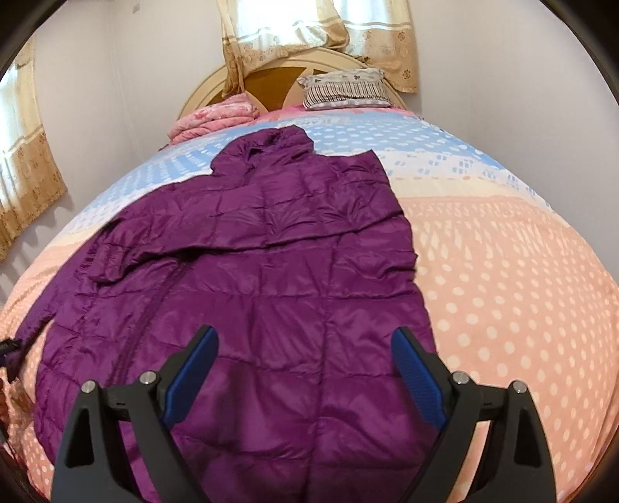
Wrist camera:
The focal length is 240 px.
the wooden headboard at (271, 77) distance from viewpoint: 131cm
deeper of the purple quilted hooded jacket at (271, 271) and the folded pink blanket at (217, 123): the folded pink blanket
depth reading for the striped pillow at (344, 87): 117cm
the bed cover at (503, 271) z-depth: 17cm
